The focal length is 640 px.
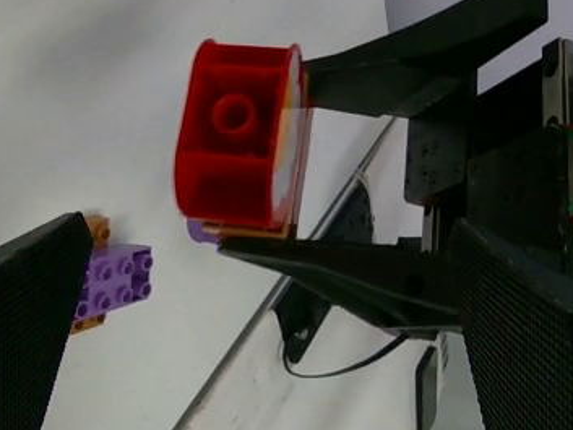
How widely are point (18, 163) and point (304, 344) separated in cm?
37.1

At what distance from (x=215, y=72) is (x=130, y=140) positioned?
0.20 meters

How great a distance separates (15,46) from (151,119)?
10.8cm

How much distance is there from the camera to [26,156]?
1.060ft

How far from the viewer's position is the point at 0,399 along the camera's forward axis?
0.366 ft

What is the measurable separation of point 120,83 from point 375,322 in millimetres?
211

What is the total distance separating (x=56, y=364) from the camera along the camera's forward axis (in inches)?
5.45

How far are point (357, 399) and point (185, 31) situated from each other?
1.809 feet

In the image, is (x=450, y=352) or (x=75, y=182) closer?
(x=75, y=182)

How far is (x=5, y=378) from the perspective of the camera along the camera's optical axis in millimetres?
113

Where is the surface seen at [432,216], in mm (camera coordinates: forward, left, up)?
(265, -61, 0)

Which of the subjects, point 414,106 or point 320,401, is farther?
point 320,401

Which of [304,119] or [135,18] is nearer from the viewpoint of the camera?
[304,119]

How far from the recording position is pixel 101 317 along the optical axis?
375mm

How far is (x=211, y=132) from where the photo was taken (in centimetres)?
19.7

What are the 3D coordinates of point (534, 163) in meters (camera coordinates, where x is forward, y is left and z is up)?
(0.198, -0.078, 0.016)

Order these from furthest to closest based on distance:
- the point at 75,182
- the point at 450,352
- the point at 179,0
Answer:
the point at 450,352
the point at 179,0
the point at 75,182

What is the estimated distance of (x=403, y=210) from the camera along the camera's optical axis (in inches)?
32.93

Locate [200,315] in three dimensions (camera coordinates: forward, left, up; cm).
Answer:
(48.2, 6.4, -7.4)

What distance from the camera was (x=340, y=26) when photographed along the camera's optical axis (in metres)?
0.61

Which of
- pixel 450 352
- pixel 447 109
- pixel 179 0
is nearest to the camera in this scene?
pixel 447 109

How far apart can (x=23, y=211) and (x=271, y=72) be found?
0.19m

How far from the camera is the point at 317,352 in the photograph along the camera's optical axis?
2.232ft
